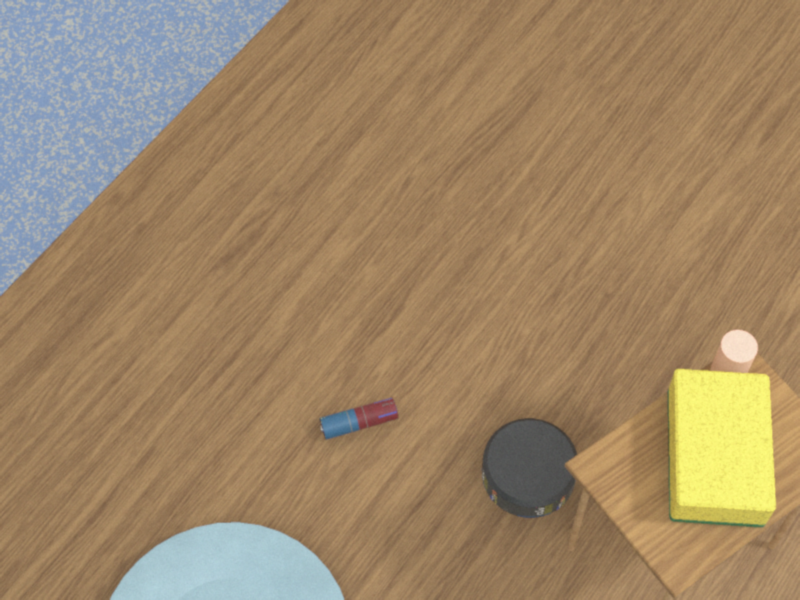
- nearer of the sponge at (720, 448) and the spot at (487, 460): The sponge at (720, 448).
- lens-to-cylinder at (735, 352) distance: 1.1 metres.
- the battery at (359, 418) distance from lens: 1.3 metres.
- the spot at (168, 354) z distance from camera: 1.4 metres.
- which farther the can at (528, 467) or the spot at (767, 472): The can at (528, 467).
